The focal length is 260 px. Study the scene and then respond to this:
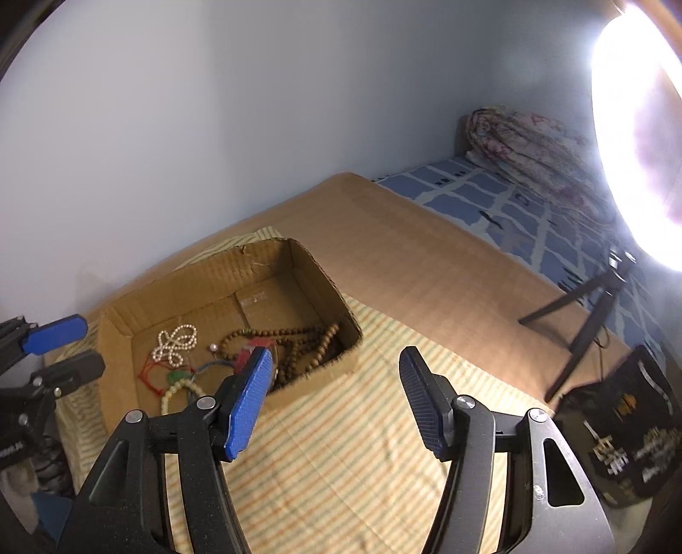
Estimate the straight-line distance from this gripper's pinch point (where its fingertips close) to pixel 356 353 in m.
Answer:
0.091

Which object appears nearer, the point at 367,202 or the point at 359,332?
the point at 359,332

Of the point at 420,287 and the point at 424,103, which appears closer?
the point at 420,287

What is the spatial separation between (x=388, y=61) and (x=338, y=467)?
734 mm

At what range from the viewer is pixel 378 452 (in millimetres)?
199

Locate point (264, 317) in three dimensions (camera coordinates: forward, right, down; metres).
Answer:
(0.290, -0.081, 0.039)

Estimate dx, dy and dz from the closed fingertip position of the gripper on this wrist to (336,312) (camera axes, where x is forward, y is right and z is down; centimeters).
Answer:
(12.4, 0.0, -0.9)

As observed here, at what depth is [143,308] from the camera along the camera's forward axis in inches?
9.84

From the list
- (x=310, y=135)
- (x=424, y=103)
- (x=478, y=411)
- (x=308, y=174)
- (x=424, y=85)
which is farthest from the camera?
(x=424, y=103)

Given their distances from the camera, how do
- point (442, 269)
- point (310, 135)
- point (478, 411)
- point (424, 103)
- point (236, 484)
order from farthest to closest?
1. point (424, 103)
2. point (310, 135)
3. point (442, 269)
4. point (236, 484)
5. point (478, 411)

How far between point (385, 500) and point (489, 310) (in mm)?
280

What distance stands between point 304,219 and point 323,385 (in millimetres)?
300

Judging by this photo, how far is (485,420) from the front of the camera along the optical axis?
2.41 inches

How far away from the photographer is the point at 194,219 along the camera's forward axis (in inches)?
15.12

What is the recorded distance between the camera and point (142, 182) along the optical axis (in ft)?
0.932

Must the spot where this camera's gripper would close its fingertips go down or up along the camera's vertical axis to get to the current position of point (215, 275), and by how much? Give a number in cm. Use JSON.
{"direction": "up", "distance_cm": 4.6}

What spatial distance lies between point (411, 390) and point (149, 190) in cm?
41.0

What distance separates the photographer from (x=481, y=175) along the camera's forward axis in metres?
0.770

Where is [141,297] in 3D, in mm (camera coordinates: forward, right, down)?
(243, -225, 16)

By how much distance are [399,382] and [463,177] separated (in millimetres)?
757

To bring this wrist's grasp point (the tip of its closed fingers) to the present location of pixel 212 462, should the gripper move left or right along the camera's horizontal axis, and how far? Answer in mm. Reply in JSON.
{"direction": "left", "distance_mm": 32}

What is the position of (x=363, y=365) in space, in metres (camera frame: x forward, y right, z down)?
(0.264, 0.029, 0.086)

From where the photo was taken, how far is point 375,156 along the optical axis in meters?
0.611

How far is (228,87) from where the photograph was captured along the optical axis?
0.944 feet

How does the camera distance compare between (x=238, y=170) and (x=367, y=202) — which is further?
(x=367, y=202)

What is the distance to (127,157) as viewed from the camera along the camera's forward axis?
245mm

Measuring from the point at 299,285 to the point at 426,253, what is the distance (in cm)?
21.2
